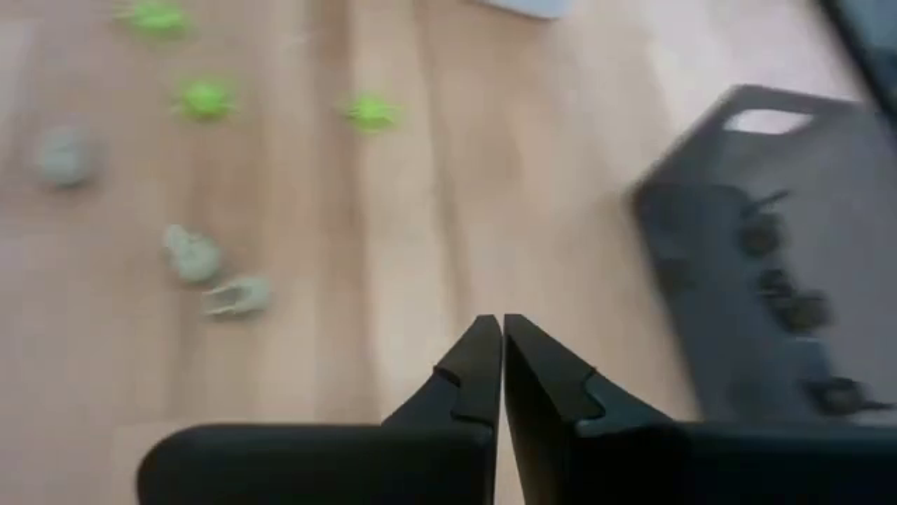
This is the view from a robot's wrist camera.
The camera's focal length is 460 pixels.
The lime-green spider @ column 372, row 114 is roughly 24 millimeters across.
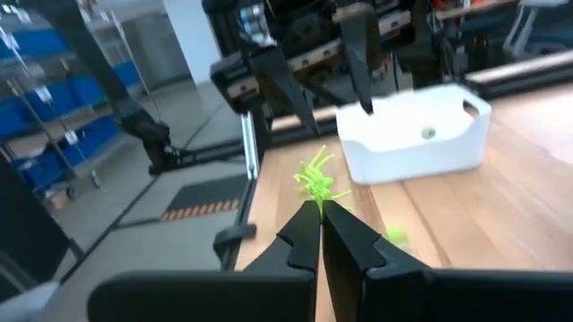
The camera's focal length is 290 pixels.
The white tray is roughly 188 millimeters across.
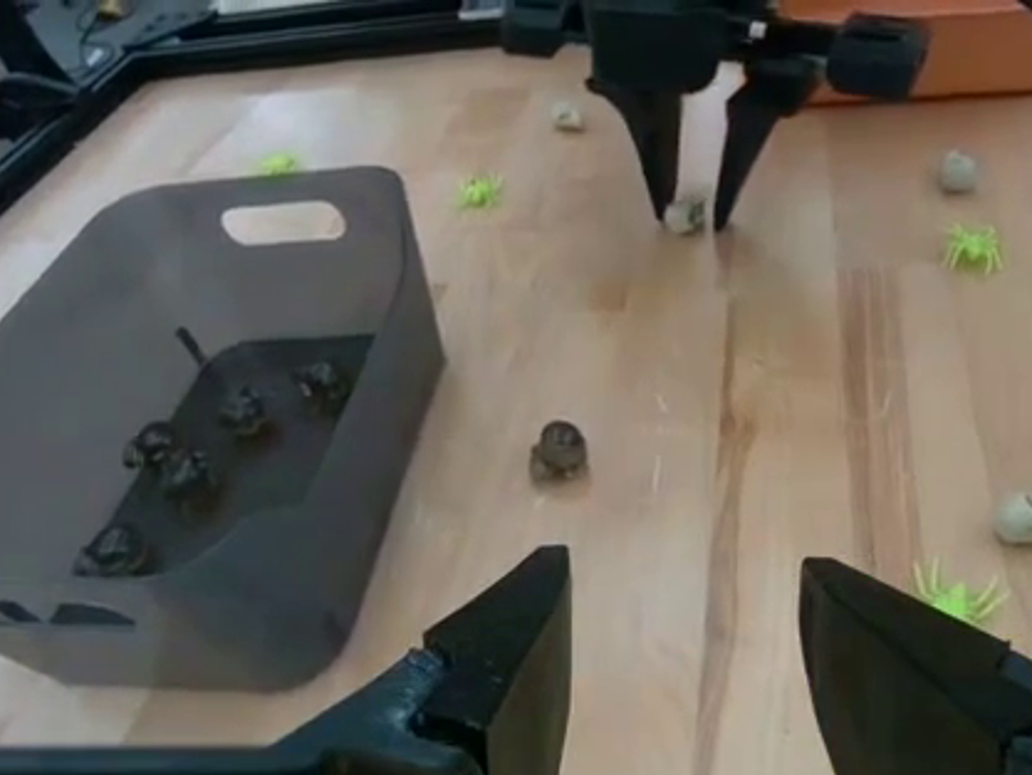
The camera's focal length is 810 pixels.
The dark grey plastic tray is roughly 154 millimeters across.
